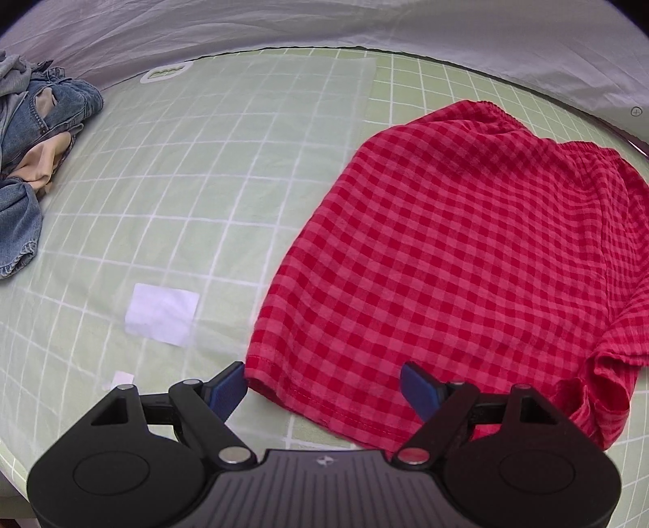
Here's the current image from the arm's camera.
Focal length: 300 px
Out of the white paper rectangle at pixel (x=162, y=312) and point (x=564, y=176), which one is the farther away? Point (x=564, y=176), by depth.
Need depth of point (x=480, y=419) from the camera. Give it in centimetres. 8.6 centimetres or so.
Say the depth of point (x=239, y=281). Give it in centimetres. 20.4 centimetres or so.
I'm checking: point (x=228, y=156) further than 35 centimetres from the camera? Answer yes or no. No
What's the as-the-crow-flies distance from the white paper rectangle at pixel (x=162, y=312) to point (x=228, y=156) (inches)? The distance is about 6.0 inches.
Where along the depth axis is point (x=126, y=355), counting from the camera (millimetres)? Its depth is about 185 millimetres.
